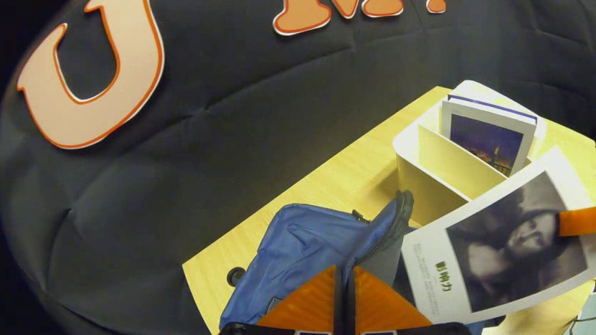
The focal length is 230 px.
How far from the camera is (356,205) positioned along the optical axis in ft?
1.606

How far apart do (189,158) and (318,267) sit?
289 mm

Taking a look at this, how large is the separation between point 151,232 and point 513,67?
1379mm

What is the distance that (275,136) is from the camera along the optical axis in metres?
0.447

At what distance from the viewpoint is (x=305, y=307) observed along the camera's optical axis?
0.088 m

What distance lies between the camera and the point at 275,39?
322 millimetres

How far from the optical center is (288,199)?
54.8 centimetres

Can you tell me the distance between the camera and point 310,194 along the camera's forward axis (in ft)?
1.791

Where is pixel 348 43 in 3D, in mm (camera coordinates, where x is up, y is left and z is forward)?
(293, -93, 402)

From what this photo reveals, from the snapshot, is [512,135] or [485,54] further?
[485,54]

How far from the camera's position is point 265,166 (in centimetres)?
47.9

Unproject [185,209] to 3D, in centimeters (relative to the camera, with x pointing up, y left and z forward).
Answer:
(-9.0, 22.9, 41.6)

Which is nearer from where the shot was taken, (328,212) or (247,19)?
(247,19)

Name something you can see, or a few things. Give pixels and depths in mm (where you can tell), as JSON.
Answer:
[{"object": "table", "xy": [338, 178], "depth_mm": 558}, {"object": "white photo-cover book", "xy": [503, 243]}, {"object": "blue bag", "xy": [302, 249], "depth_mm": 349}, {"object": "cream shelf", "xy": [432, 171]}]

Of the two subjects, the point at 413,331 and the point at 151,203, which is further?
the point at 151,203

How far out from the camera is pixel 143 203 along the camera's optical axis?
13.56 inches

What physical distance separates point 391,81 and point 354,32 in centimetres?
20.1

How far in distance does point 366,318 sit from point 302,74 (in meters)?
0.416
